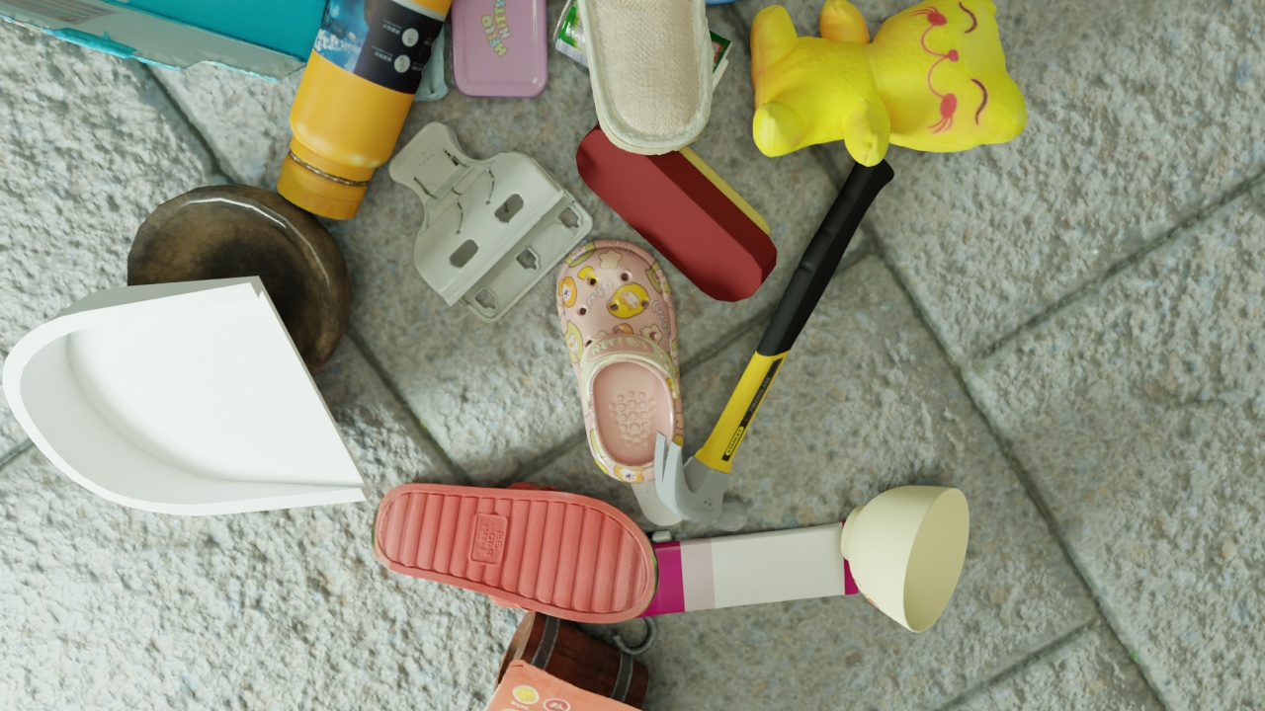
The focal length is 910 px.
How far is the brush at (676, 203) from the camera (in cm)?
69.1
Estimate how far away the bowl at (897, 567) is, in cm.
74.2
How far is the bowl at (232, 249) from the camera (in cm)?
69.8
